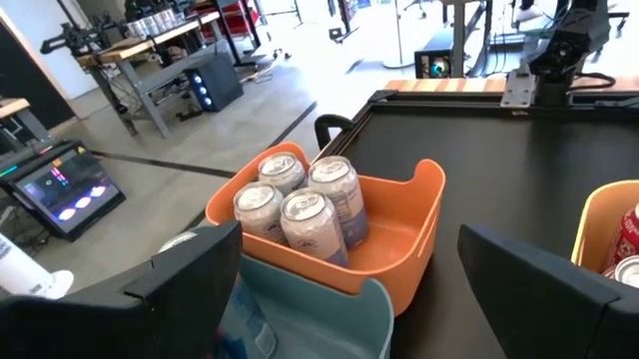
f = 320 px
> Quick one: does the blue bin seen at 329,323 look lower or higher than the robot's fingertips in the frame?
The blue bin seen at 329,323 is lower in the frame.
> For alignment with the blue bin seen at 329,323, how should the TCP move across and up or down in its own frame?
Shift 0.2cm to the left and 23.5cm down.
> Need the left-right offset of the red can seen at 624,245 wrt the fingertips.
About 24.8cm to the right.
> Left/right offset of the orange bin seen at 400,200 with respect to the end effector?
Something like 10.2cm to the right.
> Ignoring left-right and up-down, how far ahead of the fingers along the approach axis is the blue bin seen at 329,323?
Estimated 20.9cm.
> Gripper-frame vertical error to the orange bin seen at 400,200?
It's 12.9cm down.
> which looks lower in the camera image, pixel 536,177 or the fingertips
In the camera image, the fingertips appear lower than pixel 536,177.
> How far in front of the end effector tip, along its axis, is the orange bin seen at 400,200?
The orange bin seen at 400,200 is 33.6cm ahead.
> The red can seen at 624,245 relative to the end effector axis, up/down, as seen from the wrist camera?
A correction of 8.9cm down.
